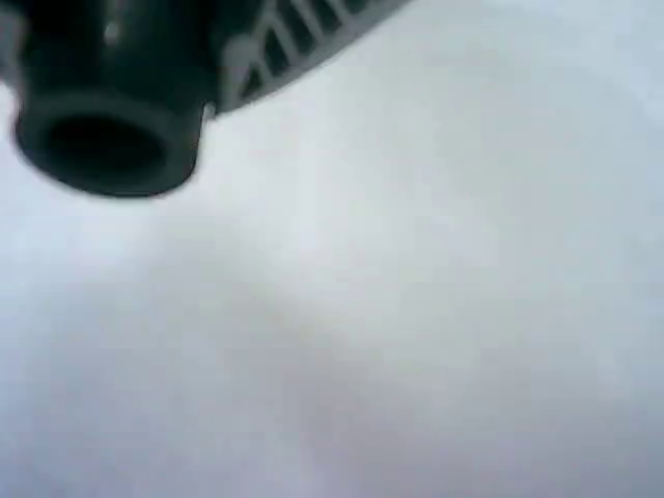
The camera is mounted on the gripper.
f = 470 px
Q: For this image, determine the depth of the black sleeve seen at column 105, row 135. (in inches) Roughly is fine. Answer in JSON.
A: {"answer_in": 3}
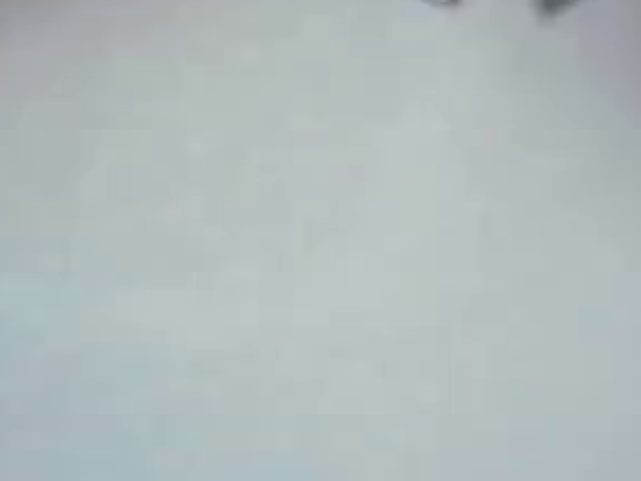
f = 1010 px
Q: For this image, determine the depth of pixel column 577, row 417. (in inches) Roughly is fine. Answer in JSON.
A: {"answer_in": 7}
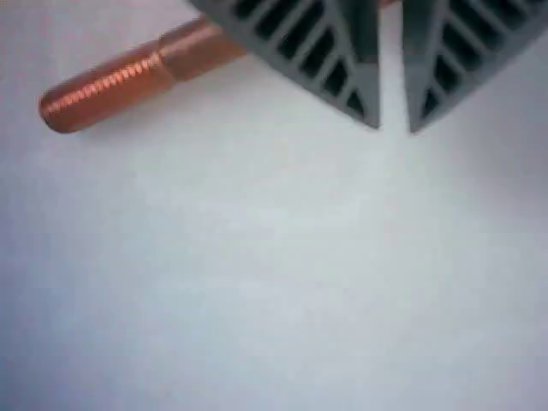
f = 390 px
Q: For this image, determine the depth of the copper bolt seen at column 112, row 81. (in inches) Roughly is fine. Answer in JSON.
A: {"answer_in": 6}
